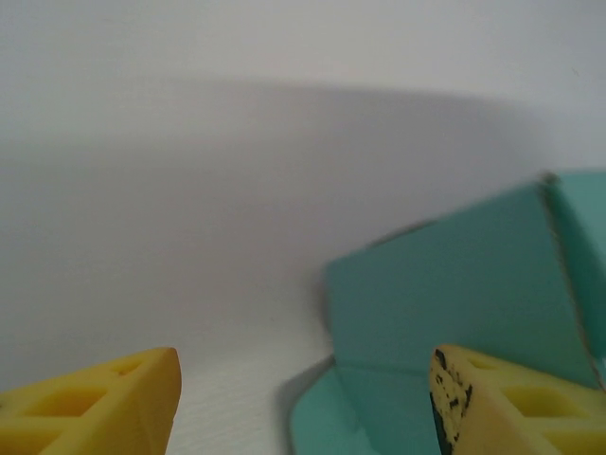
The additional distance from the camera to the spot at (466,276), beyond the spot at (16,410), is 3.1 centimeters.
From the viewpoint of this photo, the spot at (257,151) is 17.2 centimeters away.
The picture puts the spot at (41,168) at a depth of 13.1 centimeters.
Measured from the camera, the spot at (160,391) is 8.2 centimeters away.
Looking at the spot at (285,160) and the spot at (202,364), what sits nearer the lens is the spot at (202,364).
